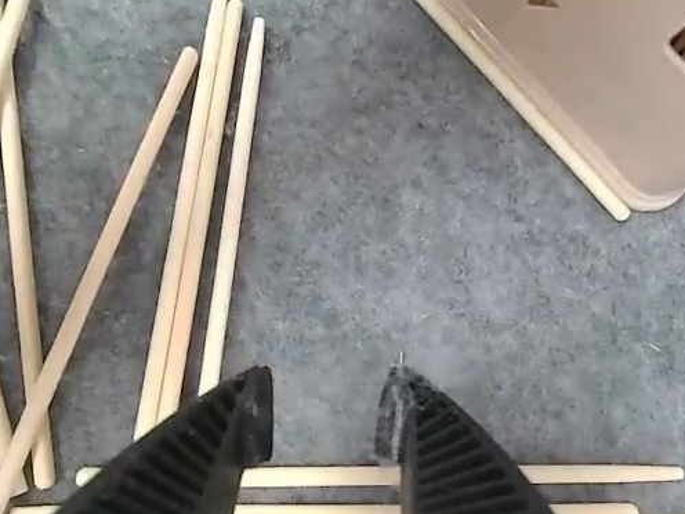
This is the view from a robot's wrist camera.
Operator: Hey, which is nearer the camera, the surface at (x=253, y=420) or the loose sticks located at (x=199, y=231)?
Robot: The surface at (x=253, y=420)
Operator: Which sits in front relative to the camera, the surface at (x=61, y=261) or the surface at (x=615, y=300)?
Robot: The surface at (x=61, y=261)
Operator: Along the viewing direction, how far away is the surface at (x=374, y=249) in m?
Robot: Approximately 0.210 m
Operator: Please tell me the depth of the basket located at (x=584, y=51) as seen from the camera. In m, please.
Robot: Approximately 0.203 m
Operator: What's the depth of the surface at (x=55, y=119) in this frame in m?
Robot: Approximately 0.198 m
